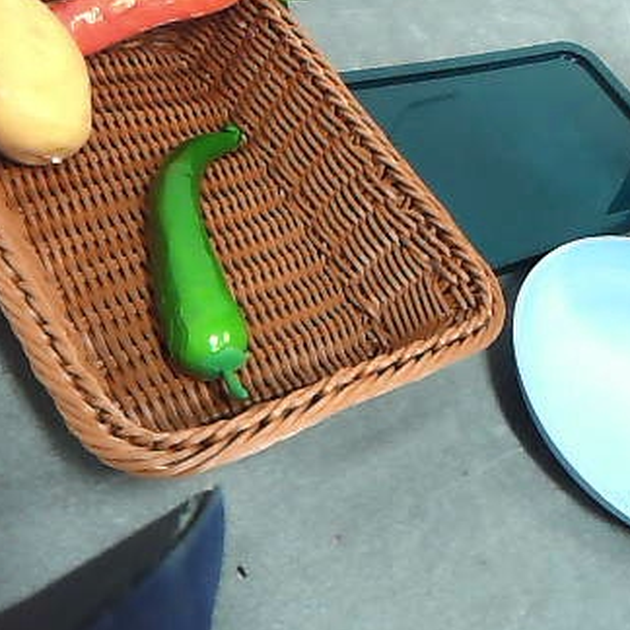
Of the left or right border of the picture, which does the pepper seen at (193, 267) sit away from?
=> right
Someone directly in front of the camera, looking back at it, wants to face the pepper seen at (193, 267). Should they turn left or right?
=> right
